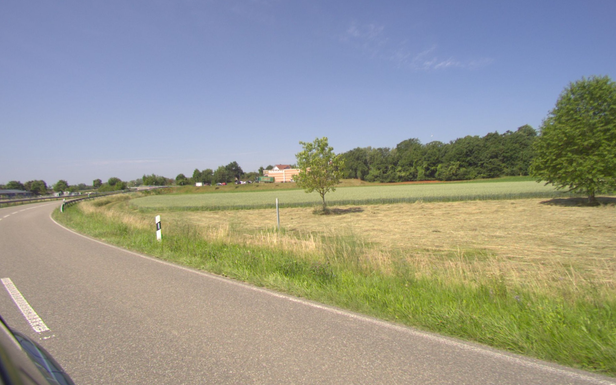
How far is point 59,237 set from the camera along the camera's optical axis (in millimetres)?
13295

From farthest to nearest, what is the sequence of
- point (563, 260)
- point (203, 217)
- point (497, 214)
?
point (203, 217) → point (497, 214) → point (563, 260)

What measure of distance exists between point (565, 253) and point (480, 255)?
2633 mm

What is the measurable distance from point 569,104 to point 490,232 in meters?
17.8

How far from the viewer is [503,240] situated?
13.6m

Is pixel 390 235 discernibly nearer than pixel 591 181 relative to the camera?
Yes

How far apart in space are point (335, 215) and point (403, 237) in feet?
43.1

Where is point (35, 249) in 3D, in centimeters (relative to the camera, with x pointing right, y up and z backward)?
(-828, -168, -1018)

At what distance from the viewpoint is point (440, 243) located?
13225 millimetres

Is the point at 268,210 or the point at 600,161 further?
the point at 268,210

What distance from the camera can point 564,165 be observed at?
973 inches

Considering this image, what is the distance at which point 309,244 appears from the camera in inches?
569

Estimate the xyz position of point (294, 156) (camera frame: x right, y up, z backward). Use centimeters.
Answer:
(-119, 314, -2983)

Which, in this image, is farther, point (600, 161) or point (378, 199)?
point (378, 199)

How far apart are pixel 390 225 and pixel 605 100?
19447 mm

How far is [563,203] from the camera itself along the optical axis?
1140 inches

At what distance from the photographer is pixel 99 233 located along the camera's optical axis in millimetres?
13299

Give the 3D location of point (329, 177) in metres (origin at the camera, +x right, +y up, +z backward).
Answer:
(1.91, 1.29, -28.99)

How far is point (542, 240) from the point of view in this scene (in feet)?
44.6

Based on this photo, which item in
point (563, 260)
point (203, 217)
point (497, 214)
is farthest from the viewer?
point (203, 217)

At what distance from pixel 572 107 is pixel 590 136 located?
2497 mm

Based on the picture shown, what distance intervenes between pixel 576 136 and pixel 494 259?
22.4 metres

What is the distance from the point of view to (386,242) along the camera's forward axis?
47.1ft
